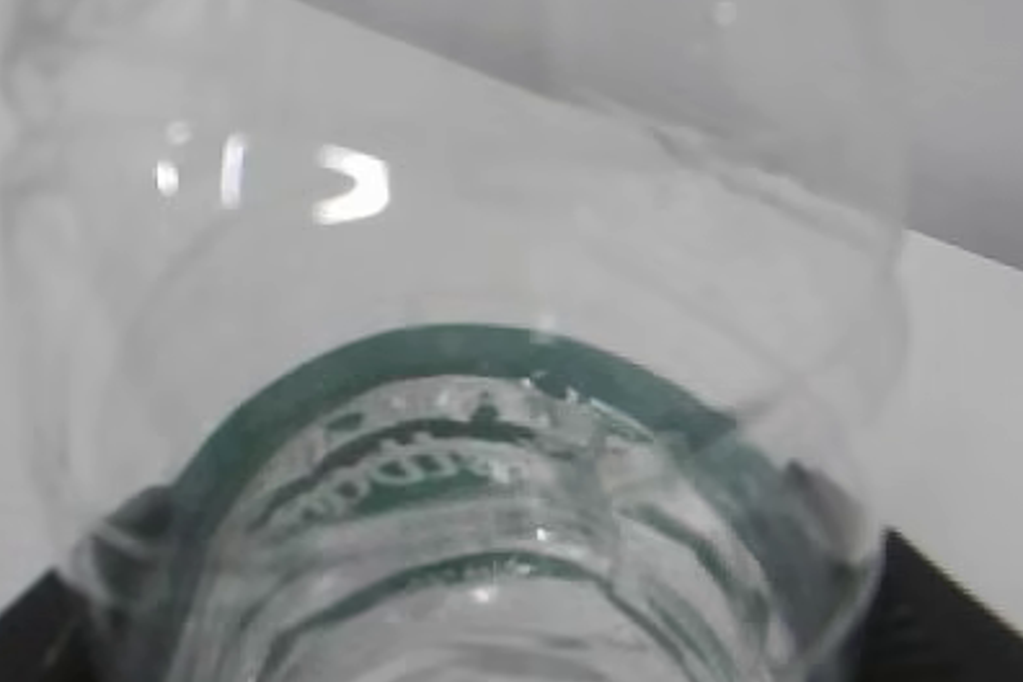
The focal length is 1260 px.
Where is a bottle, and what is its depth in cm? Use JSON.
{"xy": [450, 179], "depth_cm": 34.6}
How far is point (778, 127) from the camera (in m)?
0.35
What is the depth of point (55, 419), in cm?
27.2
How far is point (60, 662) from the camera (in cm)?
8.6
